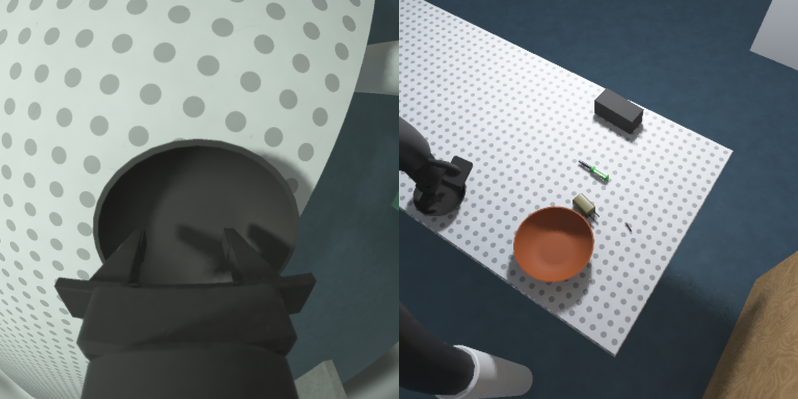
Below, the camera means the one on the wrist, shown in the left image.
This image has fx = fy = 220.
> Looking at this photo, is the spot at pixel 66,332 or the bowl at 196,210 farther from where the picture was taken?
spot at pixel 66,332
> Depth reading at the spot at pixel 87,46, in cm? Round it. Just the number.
9
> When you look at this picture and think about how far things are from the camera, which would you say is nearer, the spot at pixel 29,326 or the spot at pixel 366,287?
spot at pixel 29,326
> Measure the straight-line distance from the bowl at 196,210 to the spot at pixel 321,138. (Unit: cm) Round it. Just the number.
9
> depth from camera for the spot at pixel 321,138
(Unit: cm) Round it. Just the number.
12
